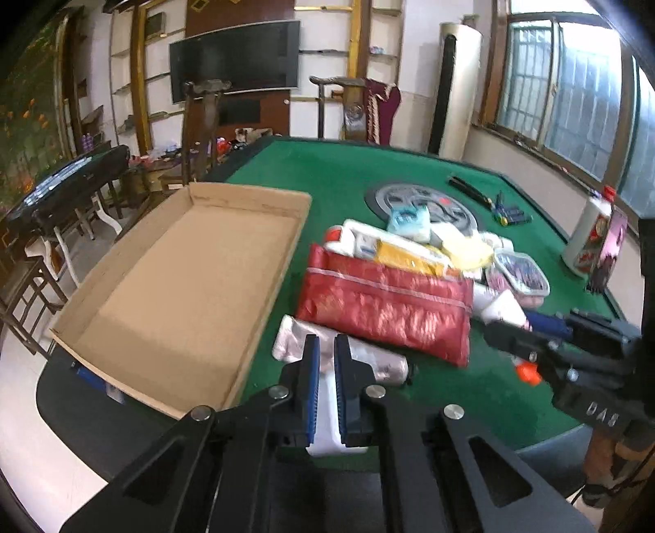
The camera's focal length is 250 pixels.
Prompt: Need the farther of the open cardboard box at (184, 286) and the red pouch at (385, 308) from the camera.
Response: My answer is the open cardboard box.

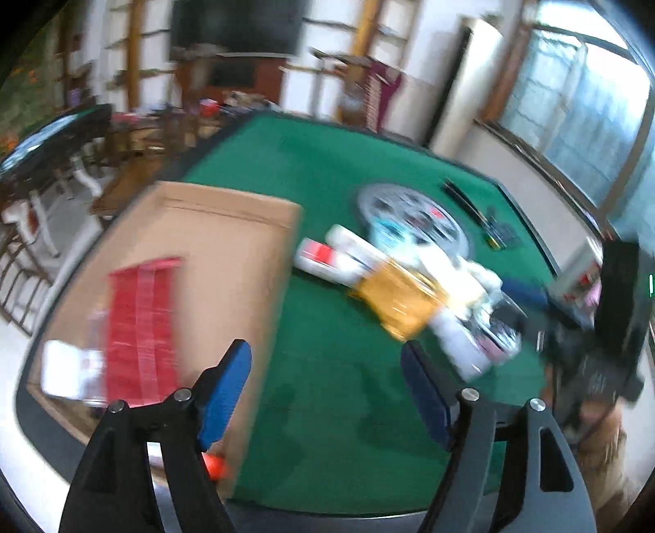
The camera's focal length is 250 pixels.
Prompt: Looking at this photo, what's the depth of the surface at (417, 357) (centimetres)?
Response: I'd estimate 9.3 centimetres.

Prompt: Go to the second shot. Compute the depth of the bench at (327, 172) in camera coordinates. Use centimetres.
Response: The camera is 43.8 centimetres from the bench at (327, 172).

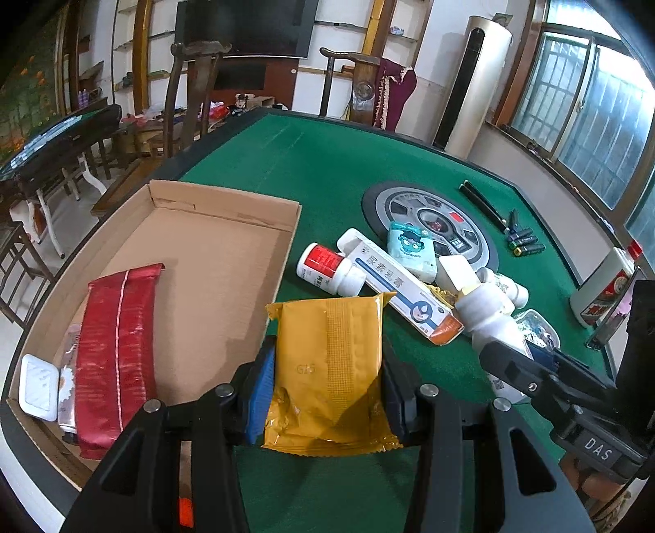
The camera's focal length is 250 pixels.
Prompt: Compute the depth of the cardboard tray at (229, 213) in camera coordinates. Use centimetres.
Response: I'd estimate 26.0 centimetres.

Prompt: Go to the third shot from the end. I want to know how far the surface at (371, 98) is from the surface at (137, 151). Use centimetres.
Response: It comes to 258.4 centimetres.

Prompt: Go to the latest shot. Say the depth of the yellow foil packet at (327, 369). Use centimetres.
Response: About 9.7 centimetres from the camera.

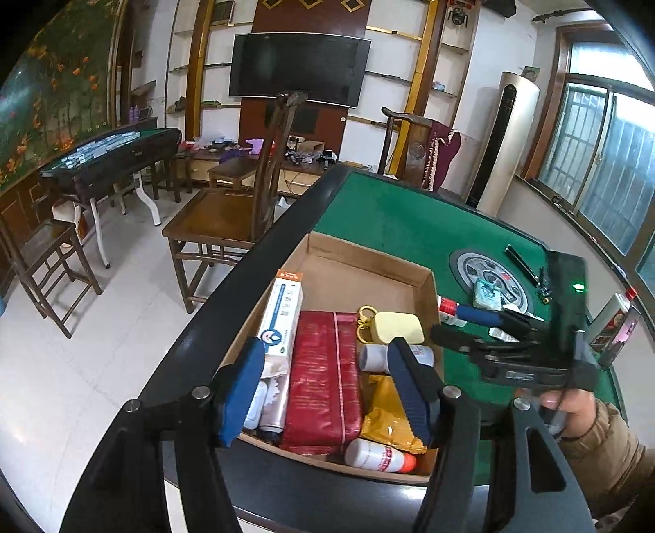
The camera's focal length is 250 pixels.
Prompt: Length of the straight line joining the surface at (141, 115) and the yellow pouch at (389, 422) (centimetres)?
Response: About 350.4 centimetres, straight-line.

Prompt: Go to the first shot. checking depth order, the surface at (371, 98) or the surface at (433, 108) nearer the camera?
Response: The surface at (371, 98) is nearer the lens.

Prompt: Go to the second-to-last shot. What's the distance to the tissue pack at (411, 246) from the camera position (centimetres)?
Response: The tissue pack at (411, 246) sits about 26.6 centimetres away.

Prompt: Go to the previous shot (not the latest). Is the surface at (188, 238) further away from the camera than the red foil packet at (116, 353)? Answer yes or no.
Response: yes

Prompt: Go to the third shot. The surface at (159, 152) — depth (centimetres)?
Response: Close to 119.3 centimetres.

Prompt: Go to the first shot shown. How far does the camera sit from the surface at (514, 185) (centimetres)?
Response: It's roughly 63.2 centimetres from the lens.

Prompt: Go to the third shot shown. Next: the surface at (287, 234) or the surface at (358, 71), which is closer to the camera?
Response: The surface at (287, 234) is closer to the camera.

